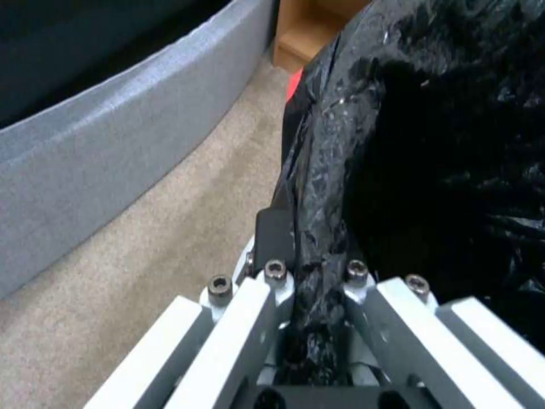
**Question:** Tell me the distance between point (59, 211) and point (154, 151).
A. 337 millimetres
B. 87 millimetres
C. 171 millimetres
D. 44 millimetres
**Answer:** C

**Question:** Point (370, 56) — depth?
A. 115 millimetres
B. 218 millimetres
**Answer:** A

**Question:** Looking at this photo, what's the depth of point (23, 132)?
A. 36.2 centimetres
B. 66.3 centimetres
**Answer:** A

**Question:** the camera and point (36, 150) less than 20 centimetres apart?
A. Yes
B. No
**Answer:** B

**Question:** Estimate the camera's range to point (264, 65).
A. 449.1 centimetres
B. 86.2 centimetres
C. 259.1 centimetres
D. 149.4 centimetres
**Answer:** B

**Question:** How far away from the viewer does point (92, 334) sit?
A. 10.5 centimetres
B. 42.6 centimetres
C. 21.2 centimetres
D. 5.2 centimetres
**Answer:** B

